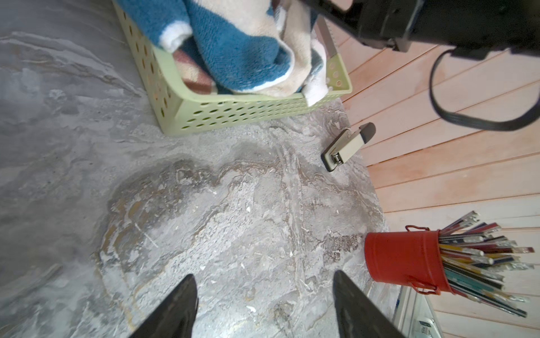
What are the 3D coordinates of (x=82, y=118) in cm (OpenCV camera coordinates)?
(-14.6, -4.1, 15.1)

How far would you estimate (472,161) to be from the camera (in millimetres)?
410

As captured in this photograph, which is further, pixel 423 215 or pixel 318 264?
pixel 423 215

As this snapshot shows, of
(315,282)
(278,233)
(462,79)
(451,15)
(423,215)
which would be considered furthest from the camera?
(423,215)

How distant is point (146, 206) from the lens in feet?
0.54

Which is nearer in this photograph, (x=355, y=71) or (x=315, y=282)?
(x=315, y=282)

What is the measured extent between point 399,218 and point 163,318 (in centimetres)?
63.6

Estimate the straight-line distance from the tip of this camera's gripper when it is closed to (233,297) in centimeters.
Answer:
12.4

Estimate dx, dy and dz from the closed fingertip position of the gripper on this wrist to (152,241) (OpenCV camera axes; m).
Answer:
(-0.095, 0.003, 0.067)

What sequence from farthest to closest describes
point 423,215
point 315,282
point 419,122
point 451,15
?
point 423,215 → point 419,122 → point 315,282 → point 451,15

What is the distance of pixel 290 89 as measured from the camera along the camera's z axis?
0.19 meters

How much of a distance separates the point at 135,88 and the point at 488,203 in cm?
67.2

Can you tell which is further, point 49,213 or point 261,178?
point 261,178

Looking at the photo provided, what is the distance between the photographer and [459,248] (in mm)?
278

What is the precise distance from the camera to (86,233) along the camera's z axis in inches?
5.41

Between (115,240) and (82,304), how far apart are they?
0.04 meters

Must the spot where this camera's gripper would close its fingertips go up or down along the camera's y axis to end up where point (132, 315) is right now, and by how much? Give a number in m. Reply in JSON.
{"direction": "down", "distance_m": 0.049}

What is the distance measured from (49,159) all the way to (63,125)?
2.6 cm

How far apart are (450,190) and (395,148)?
5.85 inches

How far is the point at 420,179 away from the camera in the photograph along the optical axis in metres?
0.48

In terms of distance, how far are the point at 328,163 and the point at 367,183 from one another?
0.573 feet

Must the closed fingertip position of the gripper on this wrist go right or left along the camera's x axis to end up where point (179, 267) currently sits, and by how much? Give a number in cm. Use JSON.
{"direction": "left", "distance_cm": 7.6}

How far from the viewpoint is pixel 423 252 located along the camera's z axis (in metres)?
0.31

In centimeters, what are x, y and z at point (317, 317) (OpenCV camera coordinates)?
(7.2, 18.4, 25.8)

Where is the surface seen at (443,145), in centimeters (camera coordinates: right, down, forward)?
(41.0, -6.0, 43.2)

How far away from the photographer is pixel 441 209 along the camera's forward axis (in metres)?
0.47

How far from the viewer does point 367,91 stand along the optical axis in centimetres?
49.7
